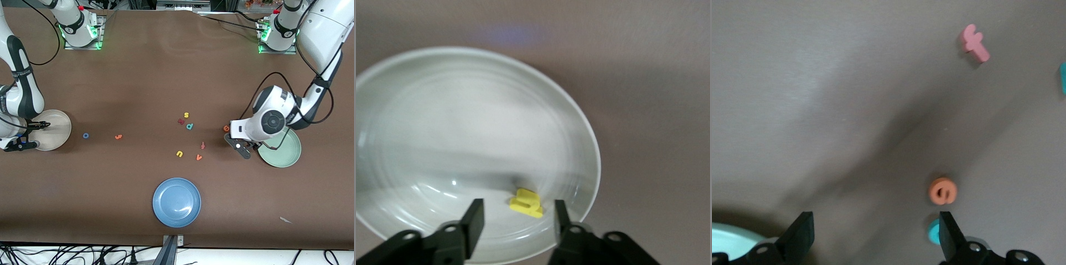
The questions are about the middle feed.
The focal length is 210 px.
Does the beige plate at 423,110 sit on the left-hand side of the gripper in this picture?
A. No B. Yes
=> B. Yes
